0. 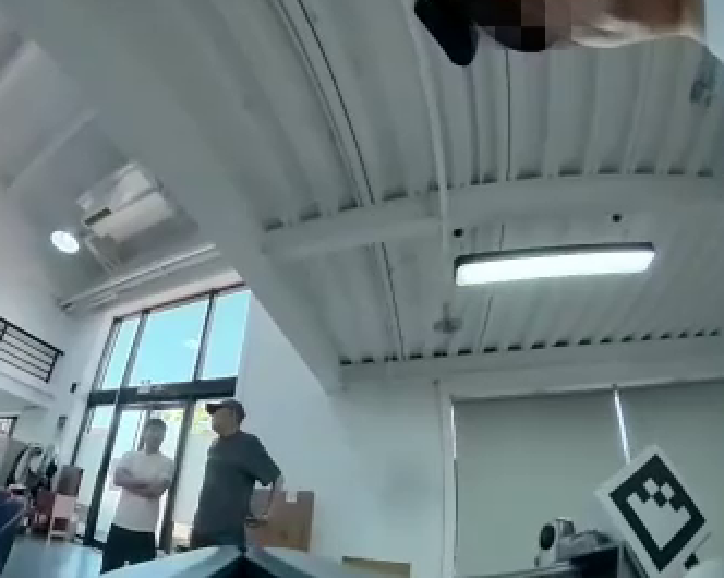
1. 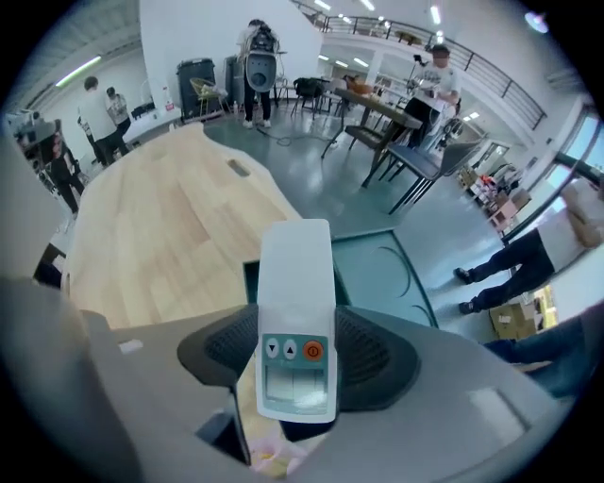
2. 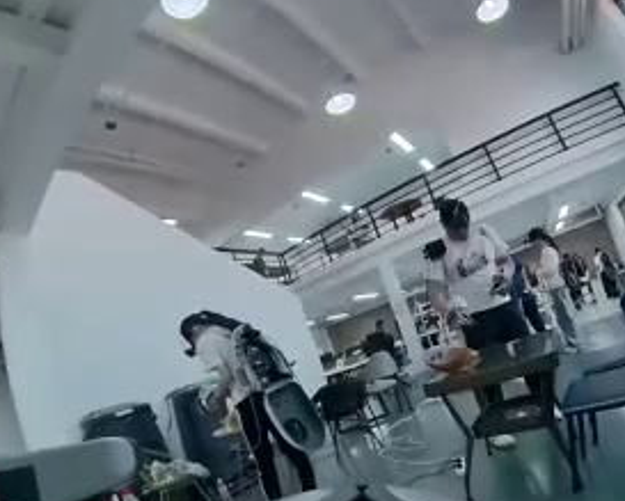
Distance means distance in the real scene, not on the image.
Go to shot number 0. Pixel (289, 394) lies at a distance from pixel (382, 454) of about 4.0 feet.
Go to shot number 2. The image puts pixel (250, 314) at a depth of 15.3 feet.
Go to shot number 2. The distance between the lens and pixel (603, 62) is 14.8 feet.
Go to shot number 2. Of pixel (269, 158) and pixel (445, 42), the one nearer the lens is pixel (445, 42).
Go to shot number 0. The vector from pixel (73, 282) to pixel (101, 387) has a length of 8.8 feet.
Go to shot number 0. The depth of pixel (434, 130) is 4.6 feet.
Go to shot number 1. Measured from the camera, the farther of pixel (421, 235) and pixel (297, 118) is pixel (297, 118).
